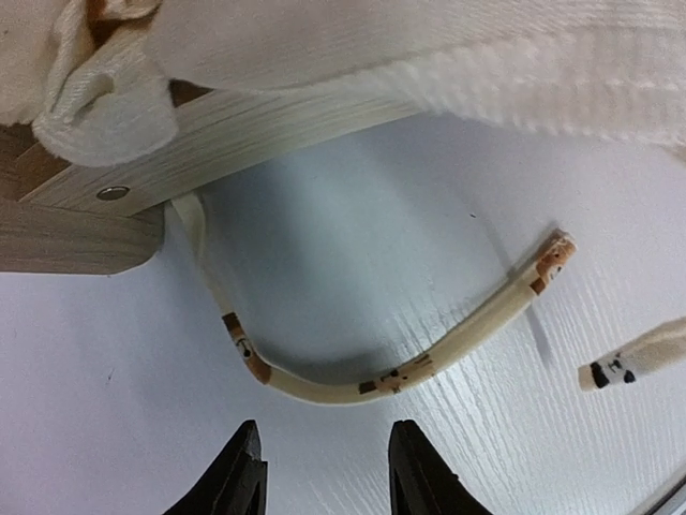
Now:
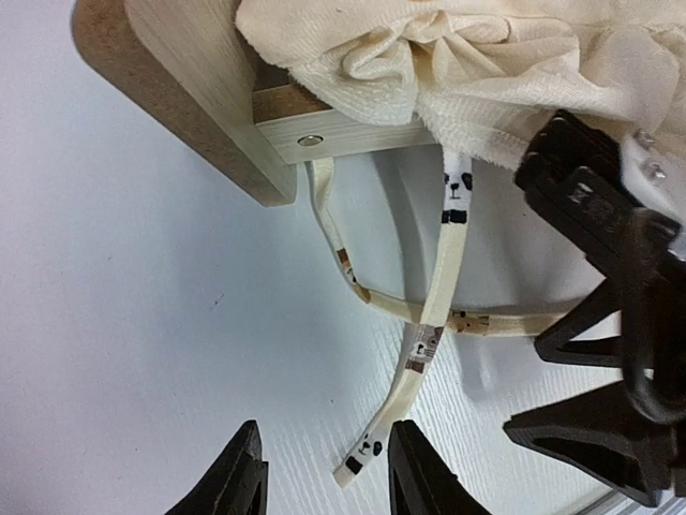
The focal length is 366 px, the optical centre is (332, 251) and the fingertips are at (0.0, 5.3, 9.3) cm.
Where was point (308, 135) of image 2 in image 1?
[102, 190]
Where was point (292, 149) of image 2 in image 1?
[106, 206]
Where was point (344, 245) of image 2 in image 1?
[232, 304]
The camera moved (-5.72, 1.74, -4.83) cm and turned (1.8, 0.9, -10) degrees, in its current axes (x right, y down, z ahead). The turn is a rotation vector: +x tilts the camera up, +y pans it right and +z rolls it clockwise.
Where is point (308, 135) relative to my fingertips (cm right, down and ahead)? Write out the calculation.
In image 1: (102, 190)
Lens distortion: too large to triangulate
Estimated depth ≈ 13.3 cm
Right of the camera ≈ -0.9 cm
Down from the camera ≈ -4.4 cm
From the fingertips = (right, down, depth) - fingertips = (-0.9, -4.4, 13.3) - (0.0, 5.3, 9.3) = (-0.9, -9.7, 4.0) cm
Would the fingertips close on that exact spot? no
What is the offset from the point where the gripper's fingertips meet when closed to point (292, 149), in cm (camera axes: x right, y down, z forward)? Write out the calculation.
In image 1: (106, 206)
Lens distortion: too large to triangulate
Estimated depth ≈ 14.3 cm
Right of the camera = (x - centre x) * depth / focal length = (292 - 332) * 14.3 / 366 = -1.6 cm
Down from the camera = (y - centre y) * depth / focal length = (149 - 251) * 14.3 / 366 = -4.0 cm
From the fingertips = (right, down, depth) - fingertips = (-1.6, -4.0, 14.3) - (0.0, 5.3, 9.3) = (-1.6, -9.3, 5.0) cm
Would the fingertips close on that exact spot? no
